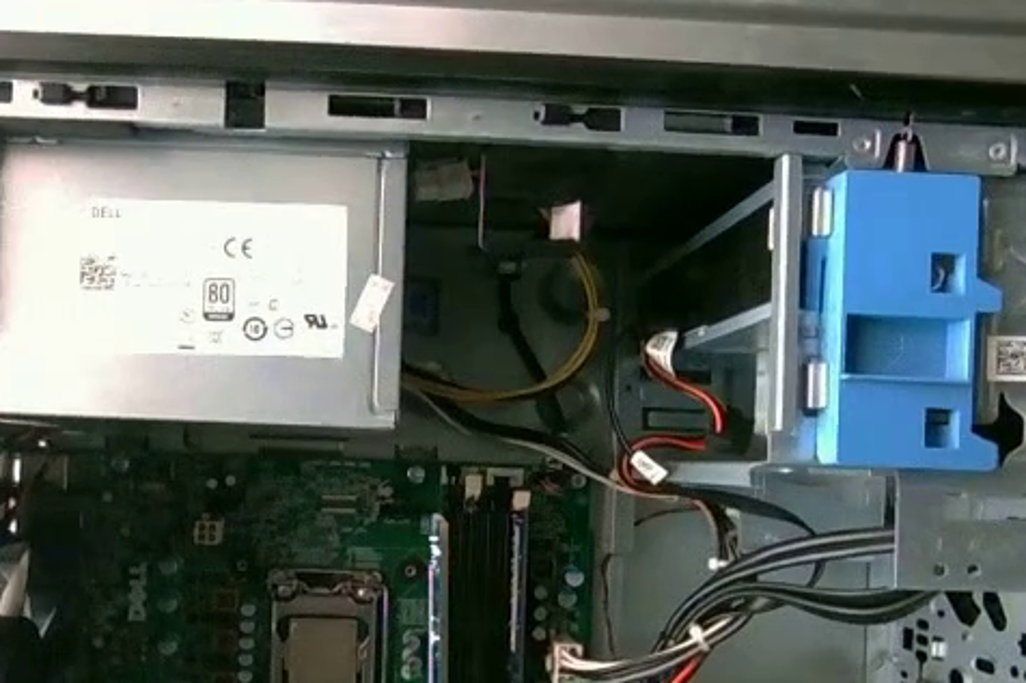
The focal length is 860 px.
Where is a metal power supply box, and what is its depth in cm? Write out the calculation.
Position in the image: (197, 281)
Edge pixels: (164, 418), (175, 141)
Apparent span = sqrt((175 - 164)**2 + (418 - 141)**2) = 277 px
Actual span ~ 7.8 cm
Distance = focal length * actual span / apparent span = 860 * 7.8 / 277 = 24.2 cm
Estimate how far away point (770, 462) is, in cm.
24.0
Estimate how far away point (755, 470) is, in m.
0.248
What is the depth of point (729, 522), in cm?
35.7
